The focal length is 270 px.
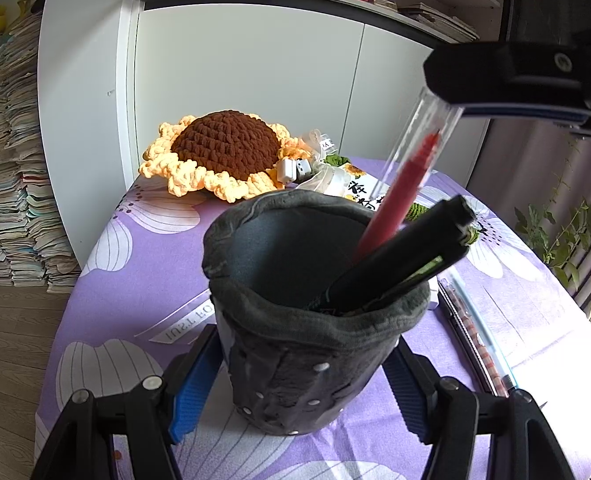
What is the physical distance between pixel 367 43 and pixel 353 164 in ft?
1.205

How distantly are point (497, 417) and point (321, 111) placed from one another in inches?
26.65

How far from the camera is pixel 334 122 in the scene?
641 mm

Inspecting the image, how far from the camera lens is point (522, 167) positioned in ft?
2.095

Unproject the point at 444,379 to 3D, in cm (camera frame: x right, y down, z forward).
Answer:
(4.9, 4.5, 7.0)

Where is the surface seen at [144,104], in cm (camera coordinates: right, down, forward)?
(-35.1, -32.0, 50.2)

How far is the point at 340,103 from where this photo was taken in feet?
2.003

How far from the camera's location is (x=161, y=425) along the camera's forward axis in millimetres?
56

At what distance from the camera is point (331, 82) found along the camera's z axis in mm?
574

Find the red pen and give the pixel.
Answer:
(395, 182)

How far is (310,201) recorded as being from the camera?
0.105 meters

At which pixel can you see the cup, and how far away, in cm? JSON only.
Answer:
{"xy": [316, 323], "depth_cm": 6.1}

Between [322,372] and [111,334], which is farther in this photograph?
[111,334]

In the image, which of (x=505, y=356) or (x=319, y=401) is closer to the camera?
(x=319, y=401)

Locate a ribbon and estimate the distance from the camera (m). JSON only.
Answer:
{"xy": [183, 323], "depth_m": 0.161}

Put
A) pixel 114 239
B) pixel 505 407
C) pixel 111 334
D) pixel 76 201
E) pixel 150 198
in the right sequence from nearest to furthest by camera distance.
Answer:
pixel 505 407 → pixel 111 334 → pixel 114 239 → pixel 150 198 → pixel 76 201

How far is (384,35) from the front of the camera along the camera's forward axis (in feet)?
1.661

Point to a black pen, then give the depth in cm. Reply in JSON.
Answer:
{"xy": [395, 258], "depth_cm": 6.1}

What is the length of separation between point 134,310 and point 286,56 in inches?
23.29

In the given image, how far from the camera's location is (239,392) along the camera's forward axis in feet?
0.304

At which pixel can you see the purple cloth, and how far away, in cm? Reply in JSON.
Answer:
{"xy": [126, 288], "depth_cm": 17.4}

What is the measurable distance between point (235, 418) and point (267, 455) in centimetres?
2.5
